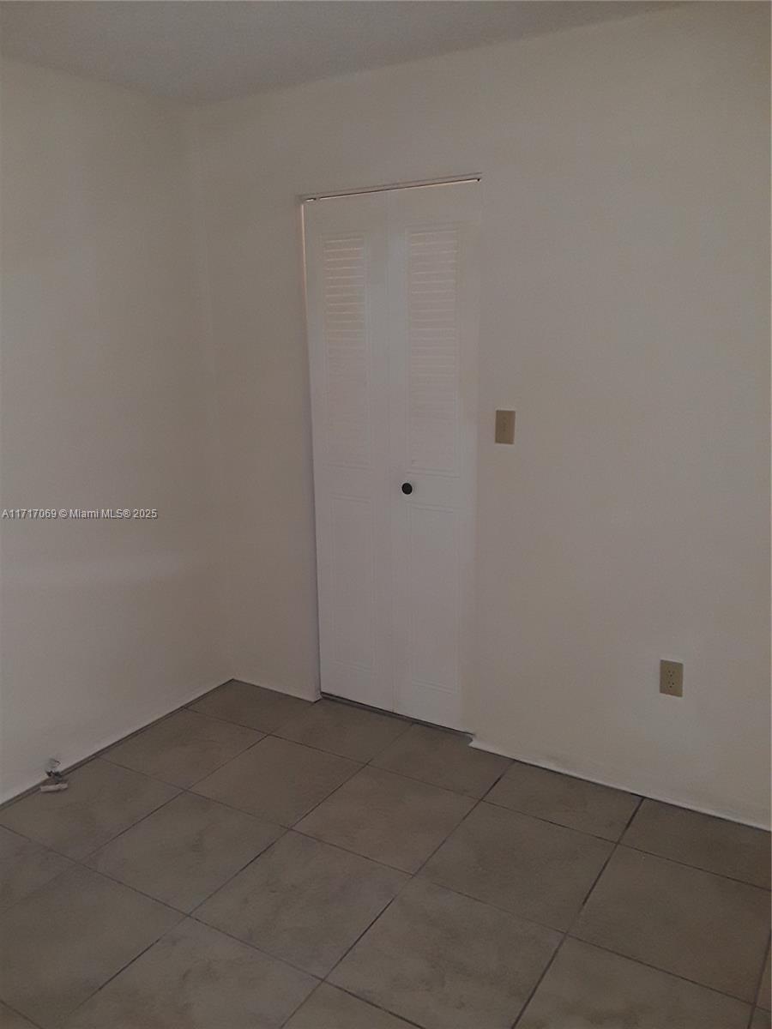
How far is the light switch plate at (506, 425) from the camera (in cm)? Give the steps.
Opposite edges: (505, 409), (504, 445)
Actual size ≈ 12.1 cm
Size in pixels = √((505 − 504)² + (445 − 409)²) = 36 px
Focal length ≈ 830 px
Distance from the camera = focal length × actual size / size in pixels = 830 × 12.1 / 36 = 279.0 cm
